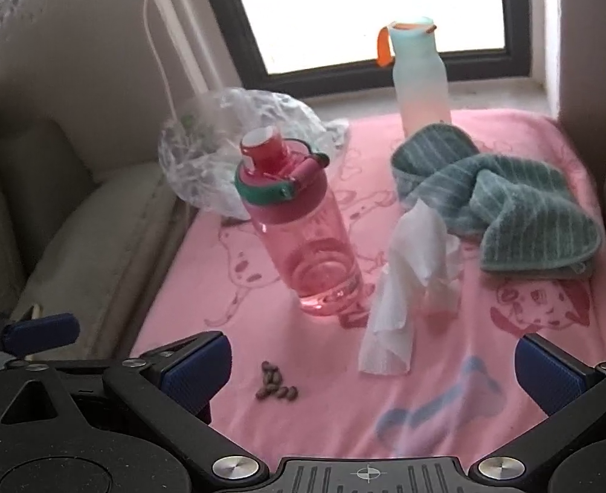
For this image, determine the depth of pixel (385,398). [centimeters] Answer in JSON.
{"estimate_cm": 34.0}
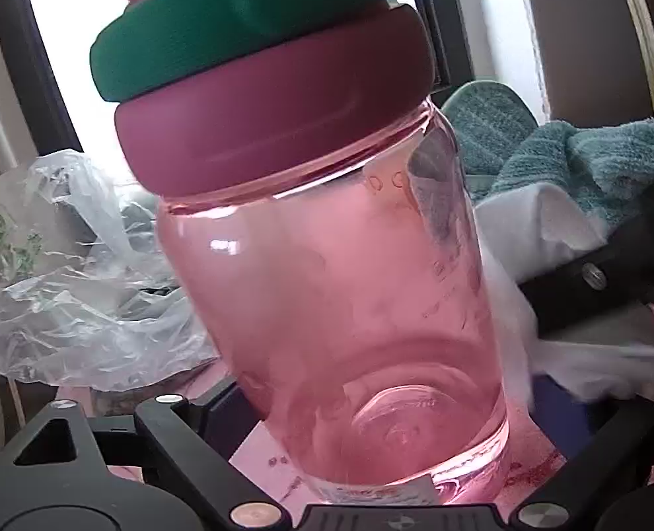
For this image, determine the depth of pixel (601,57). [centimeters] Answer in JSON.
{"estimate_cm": 41.5}
